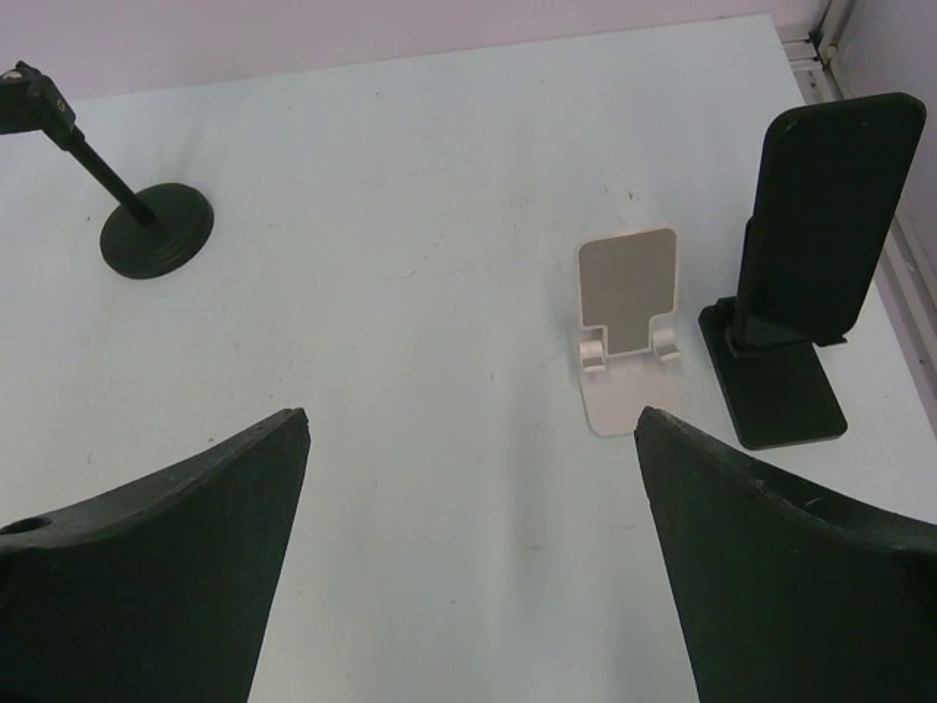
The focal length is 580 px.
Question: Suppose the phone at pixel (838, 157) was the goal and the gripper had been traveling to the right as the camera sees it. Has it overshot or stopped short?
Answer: stopped short

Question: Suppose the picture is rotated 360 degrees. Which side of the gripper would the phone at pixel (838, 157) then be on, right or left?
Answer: right

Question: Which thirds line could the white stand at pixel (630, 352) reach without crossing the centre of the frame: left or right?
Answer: right

